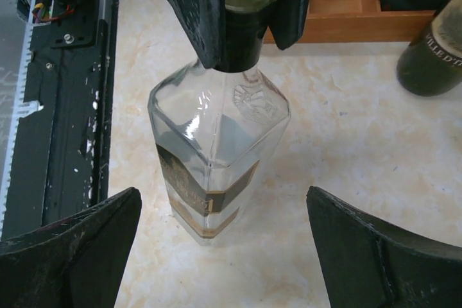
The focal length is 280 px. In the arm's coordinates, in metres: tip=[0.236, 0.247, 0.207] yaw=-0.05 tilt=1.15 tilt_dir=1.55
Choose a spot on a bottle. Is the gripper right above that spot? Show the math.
Bottle: at (458, 43)
Spot straight below the gripper: (225, 197)
Error right in the picture ≈ 0.214 m
Error up in the picture ≈ 0.152 m
Picture right, in the arm's axes = (cos(yaw), sin(yaw)) = (cos(-0.05), sin(-0.05)) = (0.999, -0.050)
Picture up, in the arm's axes = (-sin(yaw), cos(yaw)) = (0.050, 0.999)
Move = error right × picture right + error up × picture up = 0.214 × (0.999, -0.050) + 0.152 × (0.050, 0.999) = (0.221, 0.141) m
Goal = tip + move = (0.236, 0.247) + (0.221, 0.141) = (0.457, 0.388) m
Distance to move = √(0.221² + 0.141²) = 0.262 m
Lined up (within 0.02 m)? 0.262 ≥ 0.02, so no
